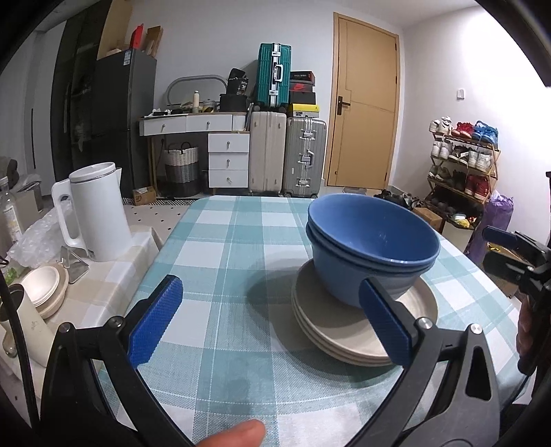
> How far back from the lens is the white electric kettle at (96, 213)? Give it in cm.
about 43.6 cm
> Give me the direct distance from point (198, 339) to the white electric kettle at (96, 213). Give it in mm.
about 461 mm
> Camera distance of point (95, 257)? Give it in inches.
about 18.4 in
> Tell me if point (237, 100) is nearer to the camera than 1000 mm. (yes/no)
no
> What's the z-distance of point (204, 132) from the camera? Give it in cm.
about 229.4 cm
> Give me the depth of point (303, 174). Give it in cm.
about 237.7 cm
